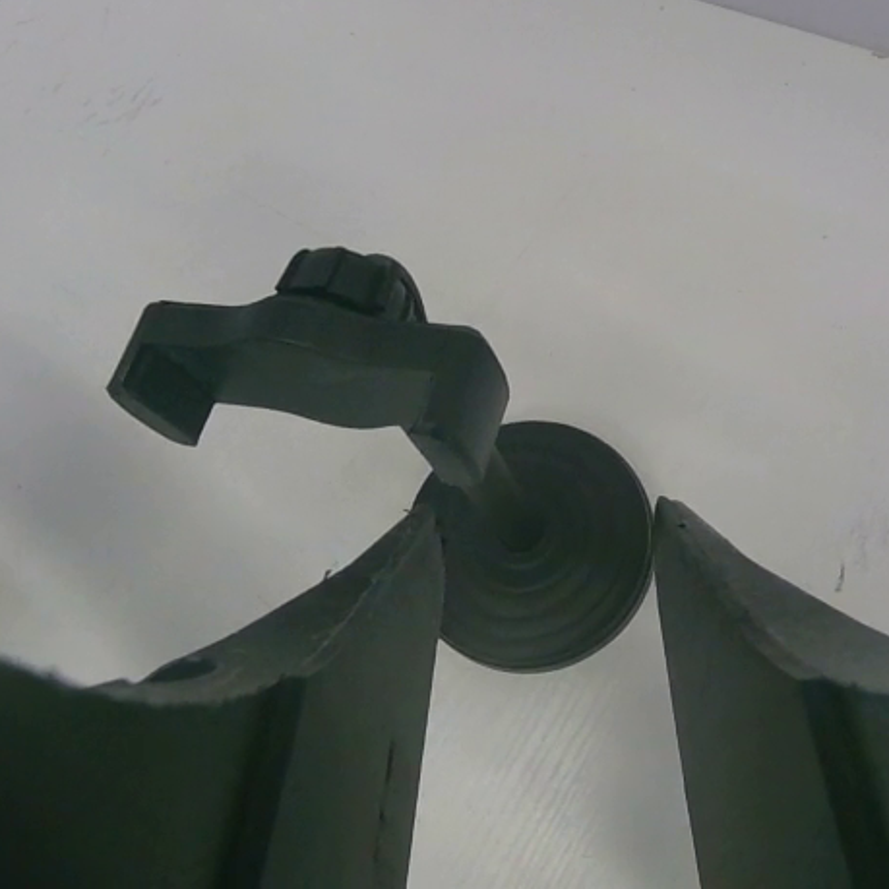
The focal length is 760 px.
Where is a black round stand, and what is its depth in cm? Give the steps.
Location: (537, 607)
Opposite edges: (520, 422), (562, 665)
Span in pixels = sqrt((562 - 520)^2 + (665 - 422)^2) = 247 px
Real span: about 10.9 cm
Distance from the camera = focal length * real span / span in pixels = 760 * 10.9 / 247 = 33.5 cm
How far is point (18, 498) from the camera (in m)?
0.397
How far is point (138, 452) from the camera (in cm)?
39.6
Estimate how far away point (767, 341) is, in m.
0.361
